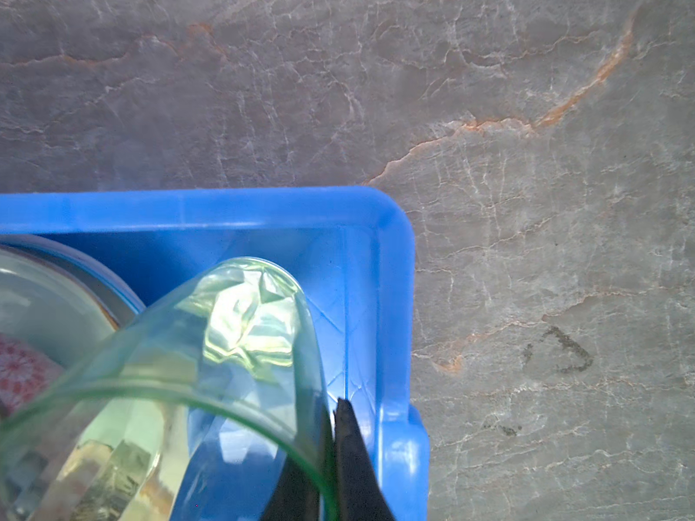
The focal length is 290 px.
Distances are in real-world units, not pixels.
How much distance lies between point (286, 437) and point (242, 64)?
0.187 metres

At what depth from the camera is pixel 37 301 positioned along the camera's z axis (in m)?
0.132

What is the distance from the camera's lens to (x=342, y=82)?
0.576 feet

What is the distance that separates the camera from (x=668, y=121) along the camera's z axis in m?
0.197

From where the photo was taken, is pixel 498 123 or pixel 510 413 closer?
pixel 498 123

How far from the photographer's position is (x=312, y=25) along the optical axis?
169 mm

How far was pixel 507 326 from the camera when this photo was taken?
0.212 metres

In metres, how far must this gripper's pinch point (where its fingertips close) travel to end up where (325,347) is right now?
0.103

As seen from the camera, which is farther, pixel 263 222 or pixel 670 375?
pixel 670 375

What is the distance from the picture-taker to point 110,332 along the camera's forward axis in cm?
13.7

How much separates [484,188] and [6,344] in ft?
0.846

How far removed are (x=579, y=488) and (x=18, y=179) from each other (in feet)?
1.442

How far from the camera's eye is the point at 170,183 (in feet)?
0.579

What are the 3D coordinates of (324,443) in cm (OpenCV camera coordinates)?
(-0.6, 4.4, 7.7)

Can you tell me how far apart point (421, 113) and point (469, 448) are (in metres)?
0.221

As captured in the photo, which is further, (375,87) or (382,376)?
(375,87)

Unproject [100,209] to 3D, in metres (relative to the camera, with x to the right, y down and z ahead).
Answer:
(-0.077, -0.015, 0.085)

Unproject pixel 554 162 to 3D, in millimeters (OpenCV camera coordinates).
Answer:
(130, -59, 195)

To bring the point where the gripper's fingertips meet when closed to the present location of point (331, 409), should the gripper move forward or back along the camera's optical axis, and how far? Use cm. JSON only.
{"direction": "forward", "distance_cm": 10.4}

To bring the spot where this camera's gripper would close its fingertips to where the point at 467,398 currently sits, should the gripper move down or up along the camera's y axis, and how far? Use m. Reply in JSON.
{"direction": "down", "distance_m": 0.044}

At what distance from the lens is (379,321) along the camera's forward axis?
0.324 ft

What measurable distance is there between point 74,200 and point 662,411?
0.365 meters

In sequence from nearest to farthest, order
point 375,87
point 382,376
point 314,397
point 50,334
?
point 314,397 < point 382,376 < point 50,334 < point 375,87

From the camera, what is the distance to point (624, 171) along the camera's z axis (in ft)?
0.657

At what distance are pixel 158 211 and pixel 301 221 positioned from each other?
4.5cm

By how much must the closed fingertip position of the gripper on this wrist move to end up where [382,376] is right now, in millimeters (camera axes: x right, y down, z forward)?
(20, -11, 7)

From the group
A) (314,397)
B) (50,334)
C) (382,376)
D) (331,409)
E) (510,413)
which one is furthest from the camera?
(510,413)
